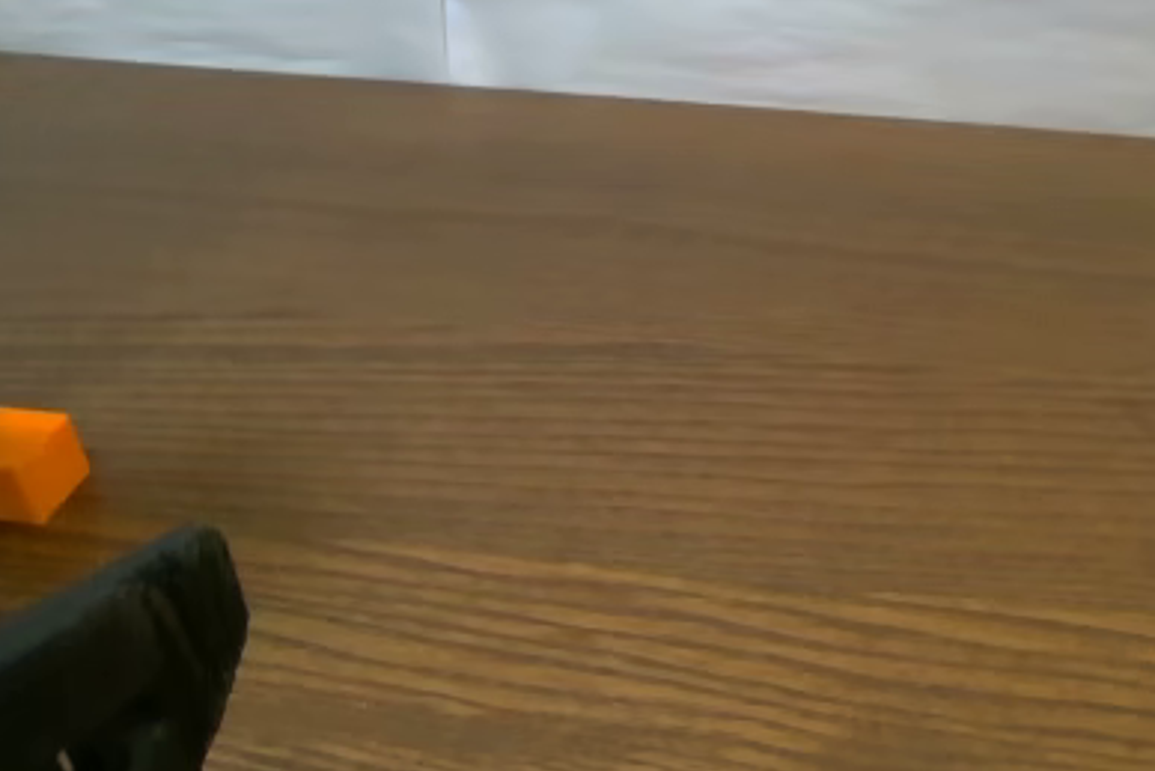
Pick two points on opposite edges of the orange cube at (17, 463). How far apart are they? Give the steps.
Real size ≈ 3.8 cm
Edges: (17, 409), (17, 522)
Size in pixels = 522 - 409 = 113 px
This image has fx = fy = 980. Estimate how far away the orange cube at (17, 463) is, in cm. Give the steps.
Depth = focal length * real size / size in pixels = 980 * 3.8 / 113 = 33.0 cm
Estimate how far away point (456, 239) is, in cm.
48.4
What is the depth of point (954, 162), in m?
0.581
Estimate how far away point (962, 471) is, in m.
0.360
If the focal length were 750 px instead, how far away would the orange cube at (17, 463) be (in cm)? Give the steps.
Depth = focal length * real size / size in pixels = 750 * 3.8 / 113 = 25.2 cm
